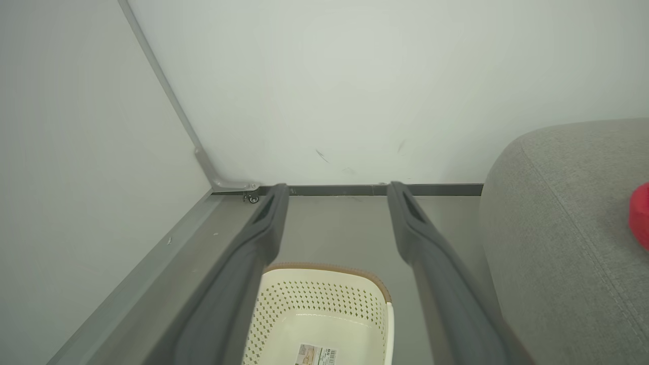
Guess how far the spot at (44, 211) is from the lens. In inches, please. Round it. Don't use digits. twenty-three inches
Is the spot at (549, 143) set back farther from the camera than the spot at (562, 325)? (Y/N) Y
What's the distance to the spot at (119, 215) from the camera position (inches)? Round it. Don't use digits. thirty inches
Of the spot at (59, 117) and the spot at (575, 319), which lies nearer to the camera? the spot at (575, 319)
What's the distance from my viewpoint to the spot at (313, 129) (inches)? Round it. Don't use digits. thirty-four inches
